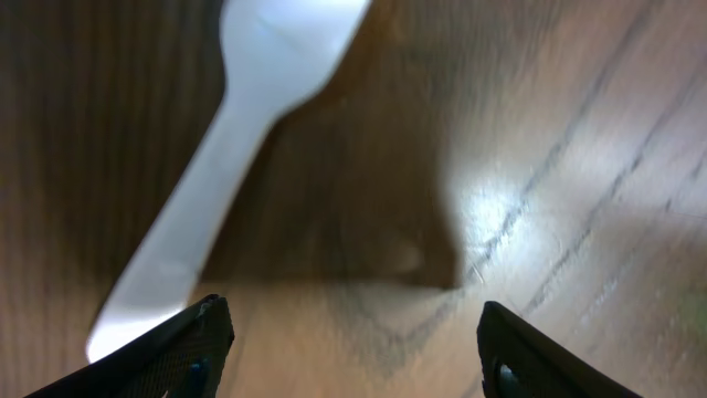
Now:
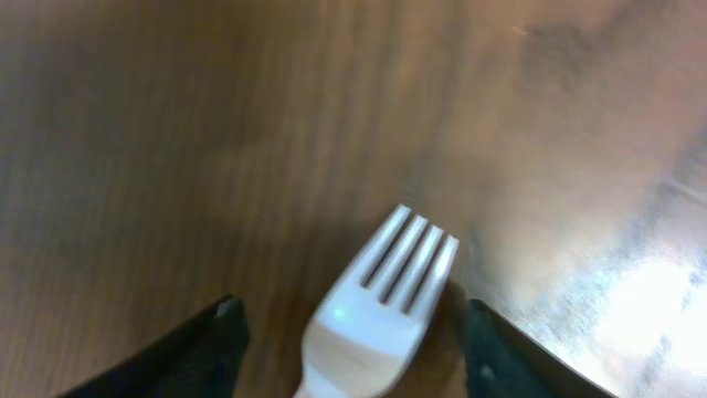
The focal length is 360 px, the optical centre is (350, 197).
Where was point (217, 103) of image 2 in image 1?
out of view
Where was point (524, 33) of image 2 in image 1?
out of view
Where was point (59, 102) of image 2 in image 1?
out of view
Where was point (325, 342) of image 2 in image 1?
[246, 47]
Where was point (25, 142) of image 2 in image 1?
out of view
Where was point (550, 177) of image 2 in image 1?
out of view
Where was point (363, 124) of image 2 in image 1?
out of view
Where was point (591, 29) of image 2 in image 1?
out of view
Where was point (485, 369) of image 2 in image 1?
on the gripper
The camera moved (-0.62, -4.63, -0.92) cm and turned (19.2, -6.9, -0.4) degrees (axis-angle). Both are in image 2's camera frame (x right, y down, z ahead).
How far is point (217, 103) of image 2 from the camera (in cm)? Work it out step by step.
Same point in image 1: out of view, so can't triangulate
Depth by eye ≈ 10.7 cm
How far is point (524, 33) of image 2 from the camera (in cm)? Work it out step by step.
Same point in image 1: out of view, so can't triangulate
Depth by eye ≈ 9.4 cm
